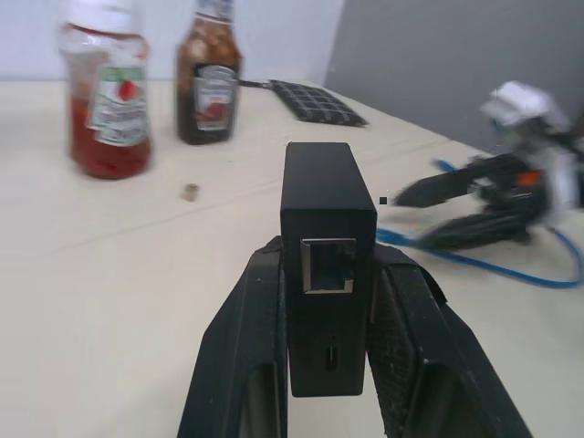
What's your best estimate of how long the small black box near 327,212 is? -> It comes to about 0.074 m.
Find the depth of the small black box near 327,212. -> Somewhere near 0.074 m.
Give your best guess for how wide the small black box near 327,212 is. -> About 0.019 m.
